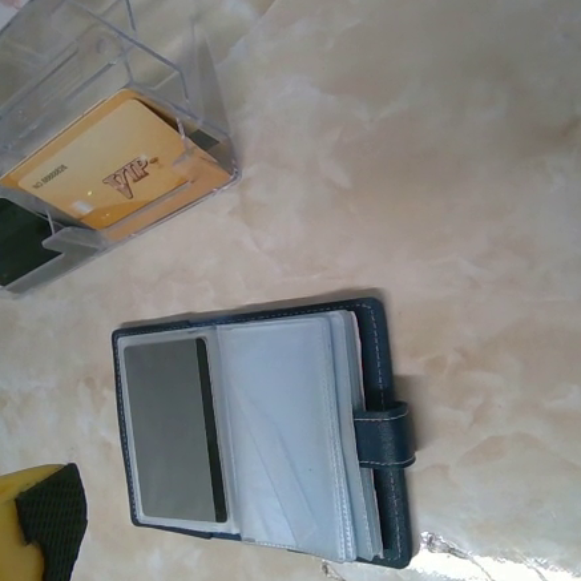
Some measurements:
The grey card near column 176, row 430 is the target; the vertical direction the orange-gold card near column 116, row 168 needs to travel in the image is down.
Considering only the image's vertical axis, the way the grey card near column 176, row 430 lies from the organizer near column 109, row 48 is down.
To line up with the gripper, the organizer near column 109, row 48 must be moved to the right in this image.
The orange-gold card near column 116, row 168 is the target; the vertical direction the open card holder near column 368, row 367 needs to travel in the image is up.
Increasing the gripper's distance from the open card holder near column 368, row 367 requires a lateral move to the left.
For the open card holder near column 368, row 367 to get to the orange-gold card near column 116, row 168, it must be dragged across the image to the left.
